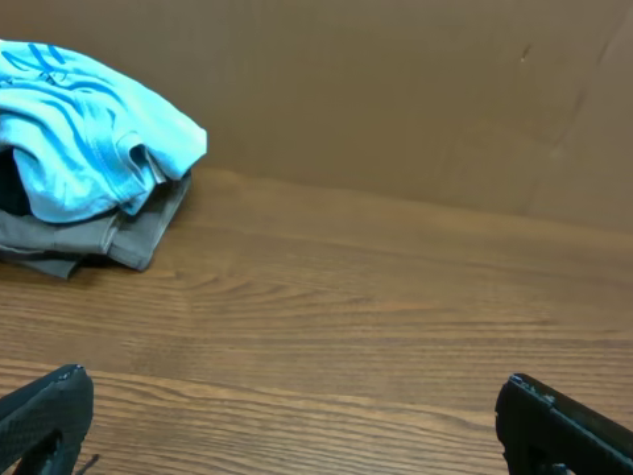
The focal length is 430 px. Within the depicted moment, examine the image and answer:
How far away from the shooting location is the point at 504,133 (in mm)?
594

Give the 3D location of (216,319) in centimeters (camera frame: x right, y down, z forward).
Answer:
(-8.2, 6.8, 34.8)

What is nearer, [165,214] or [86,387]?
[86,387]

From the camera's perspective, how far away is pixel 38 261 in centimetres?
34.1

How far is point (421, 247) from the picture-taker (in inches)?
20.33

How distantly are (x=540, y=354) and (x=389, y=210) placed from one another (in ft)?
0.877

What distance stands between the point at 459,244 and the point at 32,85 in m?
0.482

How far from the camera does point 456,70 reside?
548 mm

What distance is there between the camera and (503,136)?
23.48 inches

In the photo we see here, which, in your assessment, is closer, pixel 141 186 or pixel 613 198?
pixel 141 186

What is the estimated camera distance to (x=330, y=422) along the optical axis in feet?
0.937

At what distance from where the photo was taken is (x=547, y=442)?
8.0 centimetres

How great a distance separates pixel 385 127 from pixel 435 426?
0.398m

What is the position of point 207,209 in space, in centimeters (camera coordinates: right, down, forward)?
(-12.9, -3.4, 50.3)

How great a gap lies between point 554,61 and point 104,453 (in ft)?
2.053

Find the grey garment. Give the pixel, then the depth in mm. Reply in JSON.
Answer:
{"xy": [73, 238], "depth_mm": 328}

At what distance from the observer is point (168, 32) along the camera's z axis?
50.7cm

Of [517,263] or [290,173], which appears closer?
[517,263]
